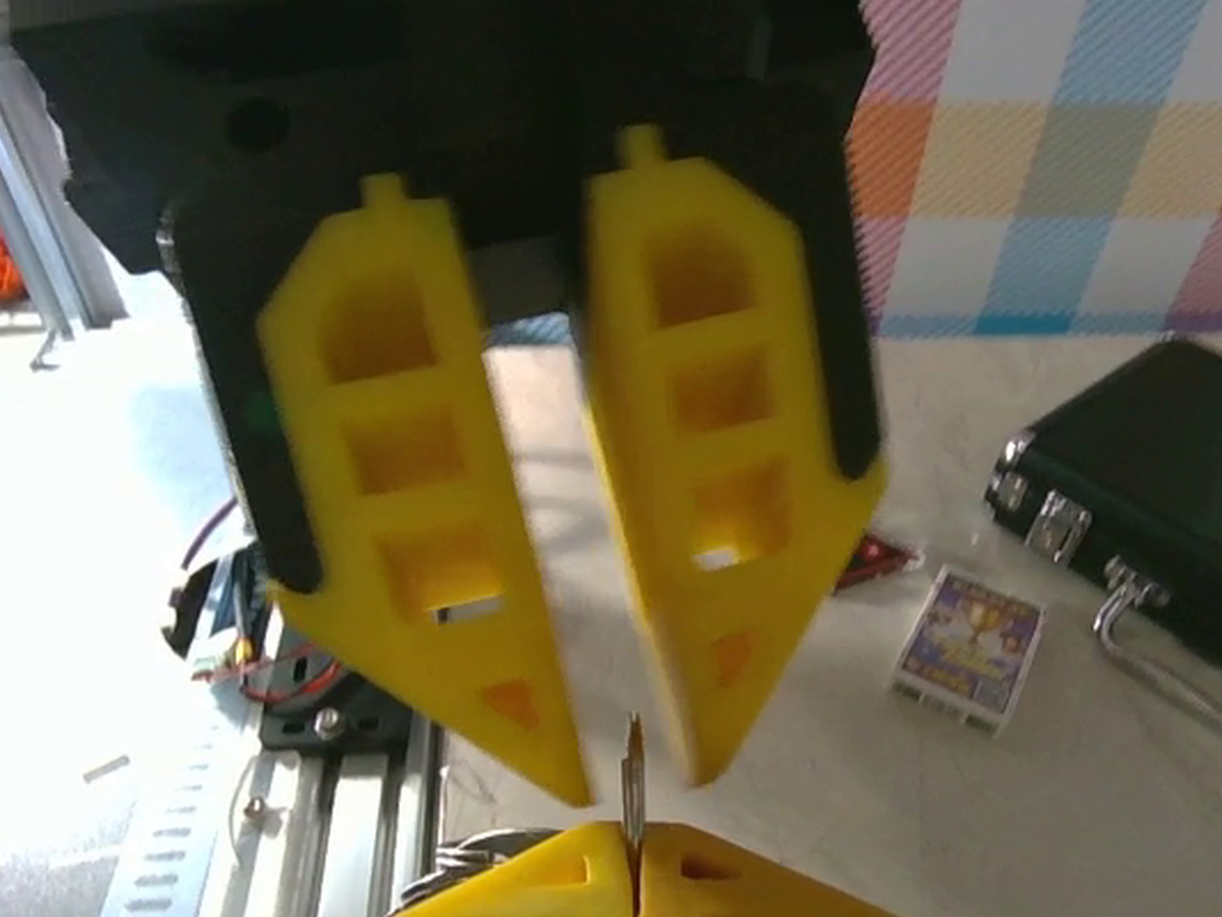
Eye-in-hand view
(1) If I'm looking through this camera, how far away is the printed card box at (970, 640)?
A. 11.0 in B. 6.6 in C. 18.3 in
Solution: C
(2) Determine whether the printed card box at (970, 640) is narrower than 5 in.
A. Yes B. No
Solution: A
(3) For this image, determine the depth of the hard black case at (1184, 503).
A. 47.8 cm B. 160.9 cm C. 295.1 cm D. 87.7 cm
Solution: A
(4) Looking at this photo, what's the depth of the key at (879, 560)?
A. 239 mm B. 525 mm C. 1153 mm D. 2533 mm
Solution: B
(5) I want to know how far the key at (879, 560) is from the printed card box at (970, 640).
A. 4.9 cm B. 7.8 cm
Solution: B
